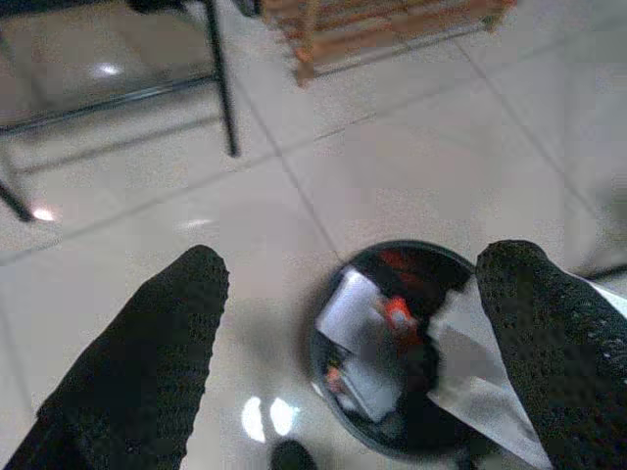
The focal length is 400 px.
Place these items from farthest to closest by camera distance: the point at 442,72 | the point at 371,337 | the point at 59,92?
the point at 442,72 → the point at 59,92 → the point at 371,337

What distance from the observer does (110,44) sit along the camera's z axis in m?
0.833

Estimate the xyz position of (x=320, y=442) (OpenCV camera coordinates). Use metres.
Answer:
(0.007, 0.330, 0.634)

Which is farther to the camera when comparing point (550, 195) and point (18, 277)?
point (550, 195)

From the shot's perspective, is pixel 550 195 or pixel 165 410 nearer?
pixel 165 410

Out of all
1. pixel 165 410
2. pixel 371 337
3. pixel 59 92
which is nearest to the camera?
pixel 165 410

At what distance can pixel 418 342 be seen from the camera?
0.615 m

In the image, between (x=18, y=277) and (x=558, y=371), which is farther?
(x=18, y=277)

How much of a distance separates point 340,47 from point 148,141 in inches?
17.22

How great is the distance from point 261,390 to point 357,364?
0.165 m

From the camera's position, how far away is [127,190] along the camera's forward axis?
73.4cm

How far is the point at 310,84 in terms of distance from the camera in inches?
34.87

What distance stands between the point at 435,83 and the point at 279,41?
37.0cm

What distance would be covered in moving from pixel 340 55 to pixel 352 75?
6.7 cm

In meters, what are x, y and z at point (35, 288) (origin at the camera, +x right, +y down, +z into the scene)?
(-0.459, 0.088, 0.650)

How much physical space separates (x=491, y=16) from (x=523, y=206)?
0.483 m

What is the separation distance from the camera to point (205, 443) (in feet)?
2.023

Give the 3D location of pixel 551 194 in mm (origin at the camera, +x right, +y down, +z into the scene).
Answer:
(509, -88, 864)

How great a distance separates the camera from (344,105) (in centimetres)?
87.8

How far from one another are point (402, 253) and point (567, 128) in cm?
66.5

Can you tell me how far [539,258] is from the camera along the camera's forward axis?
85 mm

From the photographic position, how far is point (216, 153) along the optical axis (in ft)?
2.599

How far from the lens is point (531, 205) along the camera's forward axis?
0.851 m
